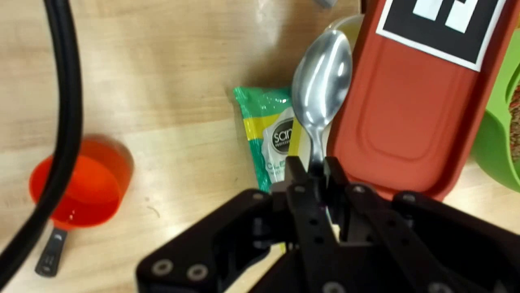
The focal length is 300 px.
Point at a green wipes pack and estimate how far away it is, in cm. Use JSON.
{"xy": [260, 106], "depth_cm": 28.8}
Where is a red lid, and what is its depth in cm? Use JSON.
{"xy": [399, 122], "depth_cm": 24.7}
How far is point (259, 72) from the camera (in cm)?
31.6
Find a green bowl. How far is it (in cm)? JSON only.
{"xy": [493, 142], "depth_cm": 32.0}
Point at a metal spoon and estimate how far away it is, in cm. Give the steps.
Pixel: (323, 79)
Edge pixels: (292, 83), (343, 102)
Size in pixels = sqrt((343 - 292)^2 + (102 - 83)^2) = 54 px
Physical size ≈ 3.0 cm
Distance from the camera = focal length * physical size / size in pixels = 300 * 3.0 / 54 = 16.7 cm
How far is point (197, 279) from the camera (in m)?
0.085
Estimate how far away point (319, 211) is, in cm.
10.5
